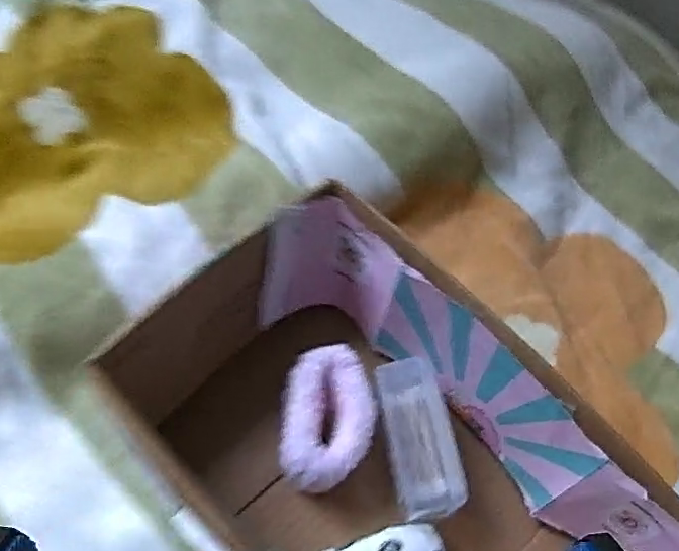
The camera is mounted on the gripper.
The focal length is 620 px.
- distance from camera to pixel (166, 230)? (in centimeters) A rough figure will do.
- 40 centimeters
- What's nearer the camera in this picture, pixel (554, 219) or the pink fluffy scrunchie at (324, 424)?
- The pink fluffy scrunchie at (324, 424)
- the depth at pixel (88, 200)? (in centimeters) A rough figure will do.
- 40 centimeters
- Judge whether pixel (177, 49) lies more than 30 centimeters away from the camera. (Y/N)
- Y
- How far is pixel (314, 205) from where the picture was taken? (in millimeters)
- 358 millimeters
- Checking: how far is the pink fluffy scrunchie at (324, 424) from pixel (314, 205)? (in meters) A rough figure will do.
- 0.13 meters
